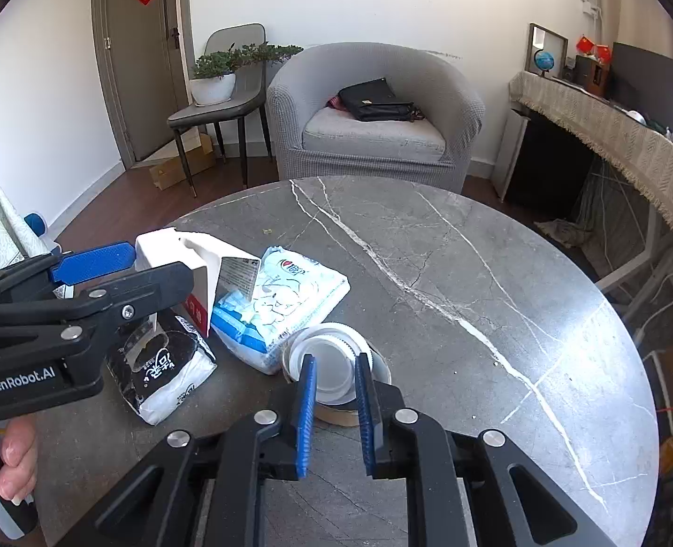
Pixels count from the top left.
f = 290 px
Is the white cup located at <326, 369> or is the grey table located at <453, 270> the farther one from the camera? The grey table
Could you estimate how far the point at <351, 91> is from the camera? In centimetres, please. About 105.6 centimetres
Given the point at <467, 338> and the point at <460, 425>, return the one closer to the camera. The point at <460, 425>
does the point at <188, 128> exceed 130 centimetres in distance from the camera Yes
What's the distance to the point at <103, 202> from the camera position? In centimetres, please. About 139.5 centimetres
